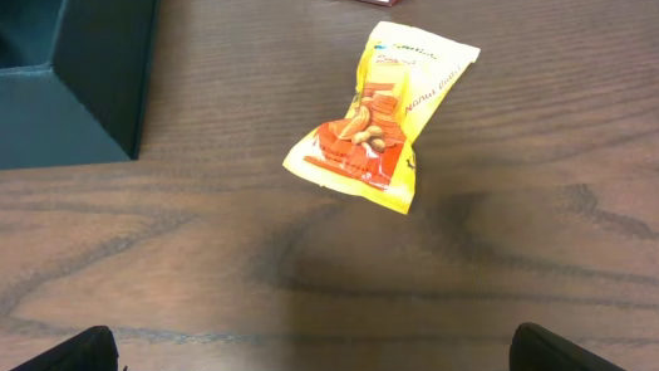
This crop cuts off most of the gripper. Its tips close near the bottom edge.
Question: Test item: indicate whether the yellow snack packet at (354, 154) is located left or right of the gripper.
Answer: Right.

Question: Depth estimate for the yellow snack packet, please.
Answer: Approx. 8 inches.

